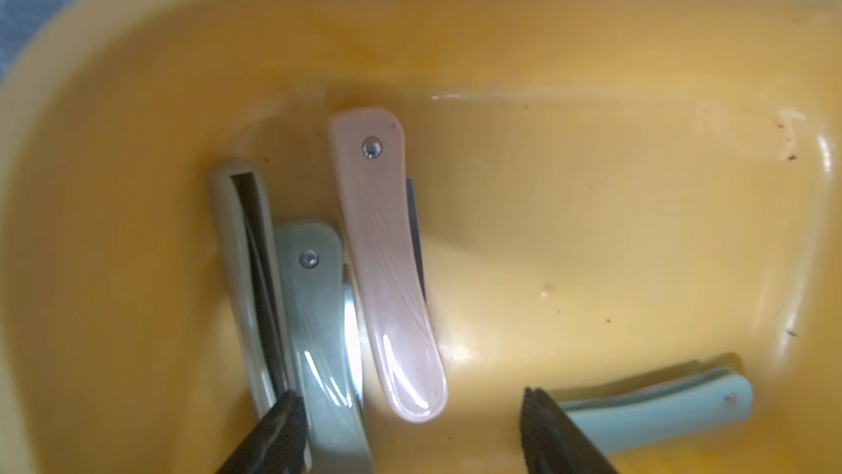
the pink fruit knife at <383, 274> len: 97 millimeters
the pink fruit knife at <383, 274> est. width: 19 millimeters
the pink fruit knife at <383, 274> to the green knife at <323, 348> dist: 30 millimeters
